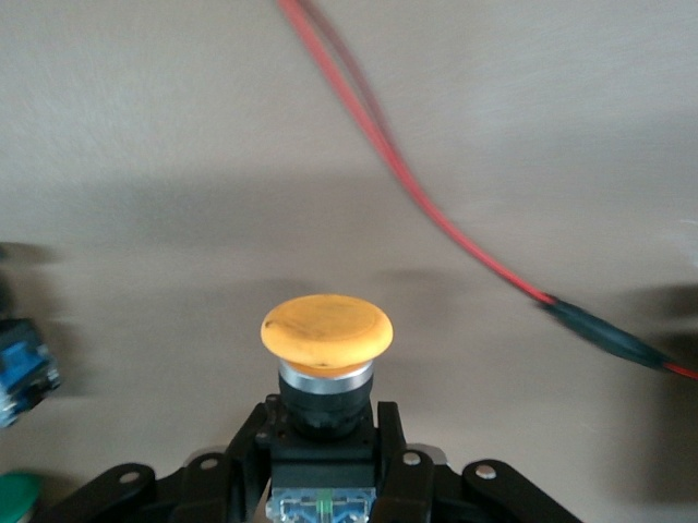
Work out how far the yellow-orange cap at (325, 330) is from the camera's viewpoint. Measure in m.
0.122 metres.
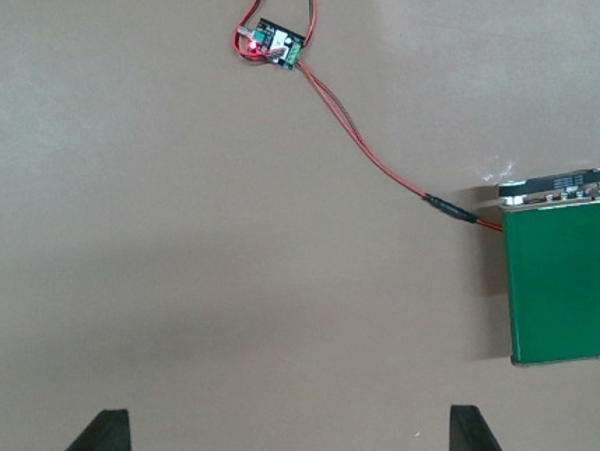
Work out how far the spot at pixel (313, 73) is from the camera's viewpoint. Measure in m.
0.548 metres.
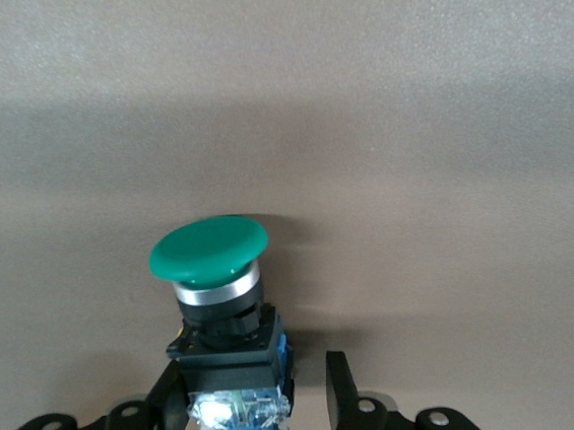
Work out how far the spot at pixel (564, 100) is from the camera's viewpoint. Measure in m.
0.125 metres.
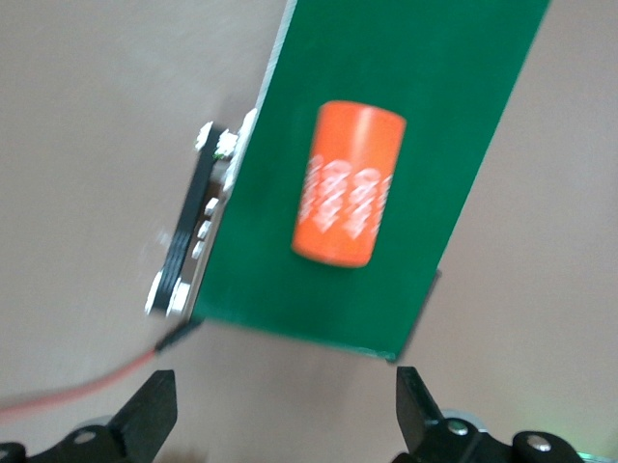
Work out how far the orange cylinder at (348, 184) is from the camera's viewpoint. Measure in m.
0.207 metres.
